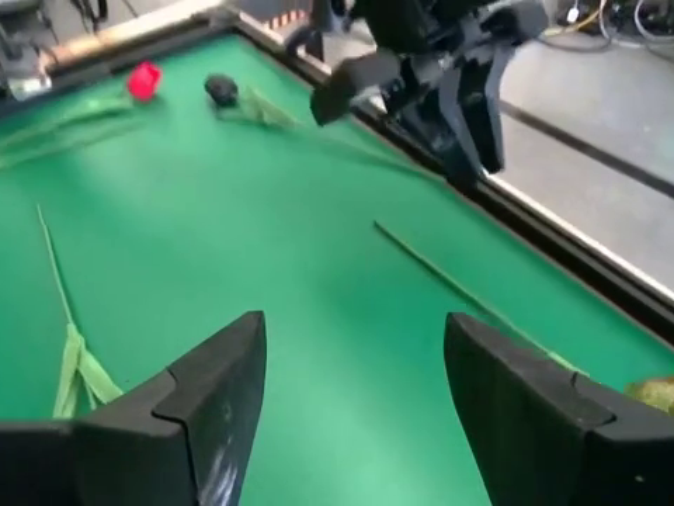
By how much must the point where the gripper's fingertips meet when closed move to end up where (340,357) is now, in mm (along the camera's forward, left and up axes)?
(237, 3, -61)

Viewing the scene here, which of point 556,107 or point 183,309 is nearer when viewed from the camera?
point 183,309

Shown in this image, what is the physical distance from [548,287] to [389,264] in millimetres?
131

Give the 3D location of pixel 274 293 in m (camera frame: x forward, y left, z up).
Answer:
(0.390, 0.054, -0.035)

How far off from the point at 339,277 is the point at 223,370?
325mm

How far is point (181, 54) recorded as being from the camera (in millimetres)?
703

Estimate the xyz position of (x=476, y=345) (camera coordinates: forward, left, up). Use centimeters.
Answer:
(8.8, -2.7, -1.8)

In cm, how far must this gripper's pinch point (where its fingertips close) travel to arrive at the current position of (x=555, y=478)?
5.2

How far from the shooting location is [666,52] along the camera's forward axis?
2366mm

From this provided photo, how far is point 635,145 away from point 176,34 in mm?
1870

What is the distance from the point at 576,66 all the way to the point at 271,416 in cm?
258.6

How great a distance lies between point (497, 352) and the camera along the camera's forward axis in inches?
3.28

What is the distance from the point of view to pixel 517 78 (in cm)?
229.8

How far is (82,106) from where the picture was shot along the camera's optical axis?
598mm

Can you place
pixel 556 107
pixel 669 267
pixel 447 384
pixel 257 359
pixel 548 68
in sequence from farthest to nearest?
1. pixel 548 68
2. pixel 556 107
3. pixel 669 267
4. pixel 447 384
5. pixel 257 359

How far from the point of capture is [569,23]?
263.8 cm

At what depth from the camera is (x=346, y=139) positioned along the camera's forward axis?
20.93 inches

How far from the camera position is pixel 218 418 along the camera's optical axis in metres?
0.069

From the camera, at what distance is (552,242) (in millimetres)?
407

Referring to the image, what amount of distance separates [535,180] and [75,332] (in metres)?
1.748

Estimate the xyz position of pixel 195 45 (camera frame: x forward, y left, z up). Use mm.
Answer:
(713, 227, 331)

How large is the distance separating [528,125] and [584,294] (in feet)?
6.082

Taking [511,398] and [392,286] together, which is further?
[392,286]

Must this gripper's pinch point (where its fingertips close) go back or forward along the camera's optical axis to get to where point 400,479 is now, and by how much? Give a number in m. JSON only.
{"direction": "forward", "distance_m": 0.178}

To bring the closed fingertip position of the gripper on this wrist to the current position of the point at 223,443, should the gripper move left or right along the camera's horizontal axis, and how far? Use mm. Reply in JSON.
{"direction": "left", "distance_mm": 24}

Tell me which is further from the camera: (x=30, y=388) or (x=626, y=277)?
(x=626, y=277)

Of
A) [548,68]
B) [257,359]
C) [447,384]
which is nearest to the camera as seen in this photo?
[257,359]
